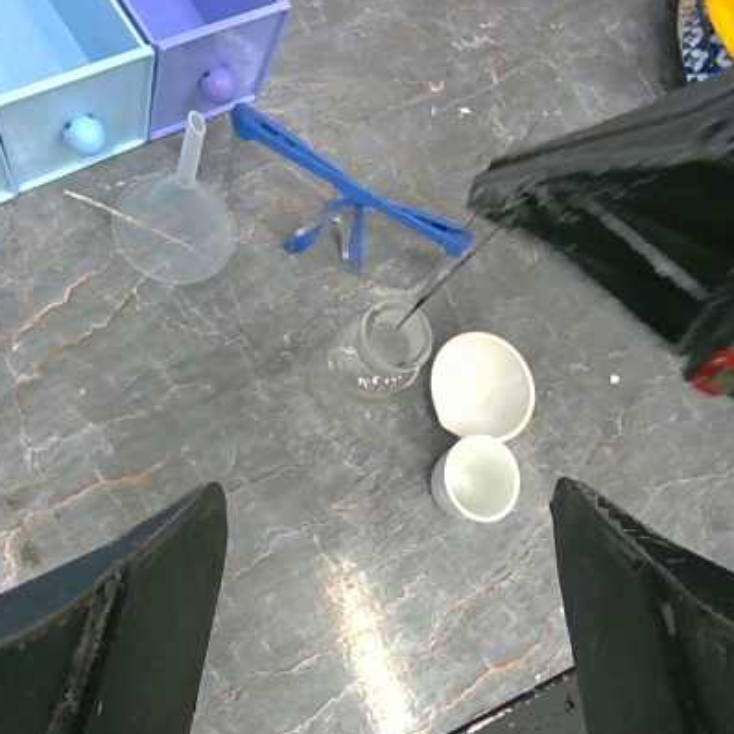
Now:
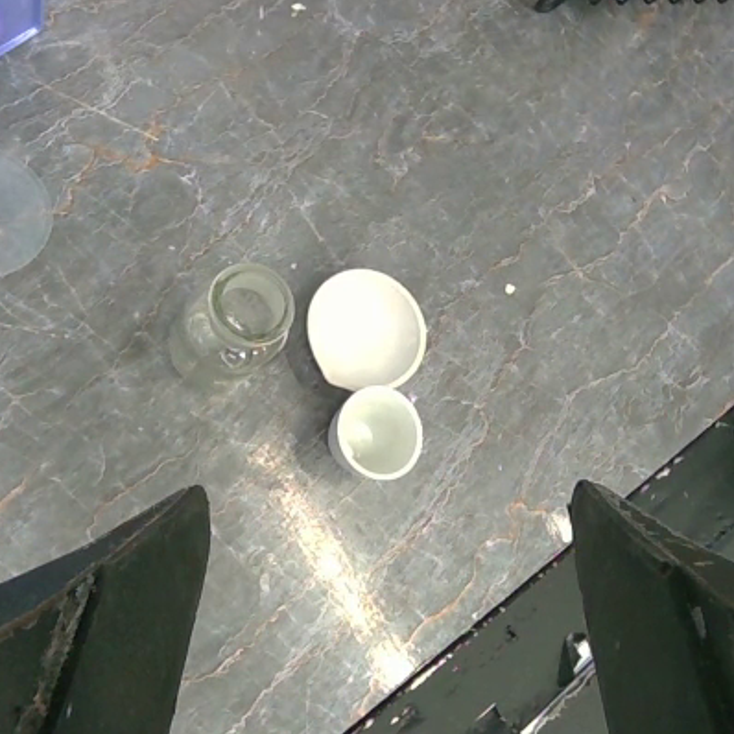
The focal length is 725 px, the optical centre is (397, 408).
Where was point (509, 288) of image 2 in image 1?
[614, 378]
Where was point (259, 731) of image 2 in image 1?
out of view
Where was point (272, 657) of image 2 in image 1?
[345, 669]
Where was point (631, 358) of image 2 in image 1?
[721, 465]
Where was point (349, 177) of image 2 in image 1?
[486, 256]
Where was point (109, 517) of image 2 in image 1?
[229, 506]
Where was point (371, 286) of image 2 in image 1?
[492, 350]
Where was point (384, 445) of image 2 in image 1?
[482, 491]
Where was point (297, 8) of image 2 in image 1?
[464, 111]
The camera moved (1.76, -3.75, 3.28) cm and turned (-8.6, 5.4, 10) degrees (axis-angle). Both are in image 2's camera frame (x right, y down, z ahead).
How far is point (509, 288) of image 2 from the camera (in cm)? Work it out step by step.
Same point in image 1: (614, 378)
Lens distortion: small
With the camera's turn undone = (614, 378) rotated by (8.6, -5.4, -10) degrees = (527, 238)
Parallax in y = 238 - 288 = -50 px
Pixels from centre = 238 - 408 = -170 px
Depth = (focal length · move down - pixels from centre · move ahead) / parallax = (725 · (-3.75) - (-170) · 3.28) / (-50) = (-2718.75 - (-557.6)) / (-50) = -2161.15 / (-50) = 43.2 cm
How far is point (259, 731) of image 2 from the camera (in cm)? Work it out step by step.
Same point in image 1: out of view, so can't triangulate
Estimated depth ≈ 34.2 cm
